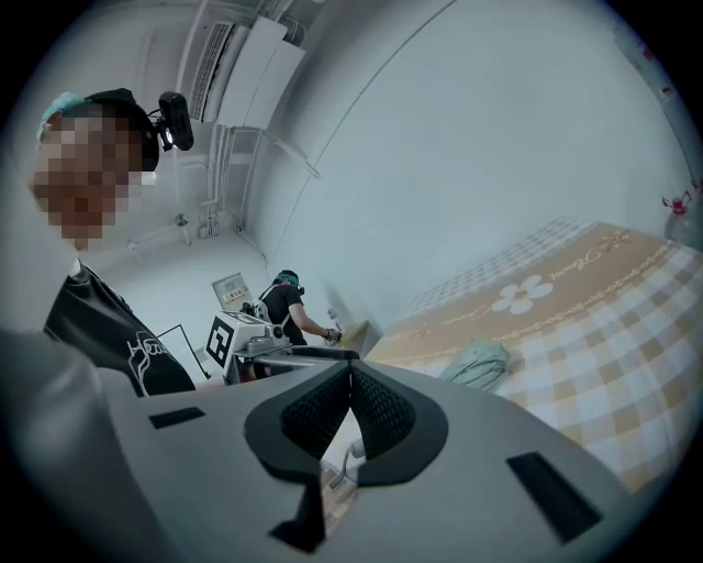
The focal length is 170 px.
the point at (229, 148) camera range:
4.3 ft
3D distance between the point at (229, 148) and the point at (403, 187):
6.3 ft
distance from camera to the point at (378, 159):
3.1 ft
